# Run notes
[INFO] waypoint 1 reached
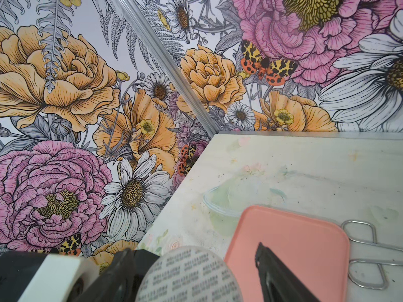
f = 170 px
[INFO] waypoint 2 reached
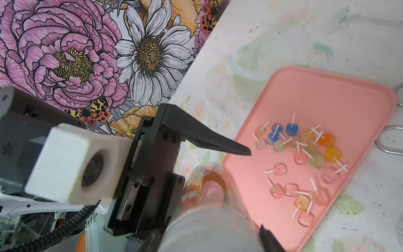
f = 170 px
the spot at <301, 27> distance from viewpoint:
41.4 centimeters
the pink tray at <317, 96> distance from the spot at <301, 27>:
18.0 centimeters
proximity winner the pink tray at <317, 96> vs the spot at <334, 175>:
the spot at <334, 175>
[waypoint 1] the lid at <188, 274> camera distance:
8.5 centimeters
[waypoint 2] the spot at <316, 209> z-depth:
27.4 centimeters
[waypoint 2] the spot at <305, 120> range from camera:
33.5 centimeters
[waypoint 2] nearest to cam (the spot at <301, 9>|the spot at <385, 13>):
the spot at <385, 13>
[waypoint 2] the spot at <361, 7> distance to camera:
33.9 centimeters
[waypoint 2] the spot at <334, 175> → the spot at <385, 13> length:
29.0 centimeters
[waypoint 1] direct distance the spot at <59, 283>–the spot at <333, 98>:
58.3 centimeters
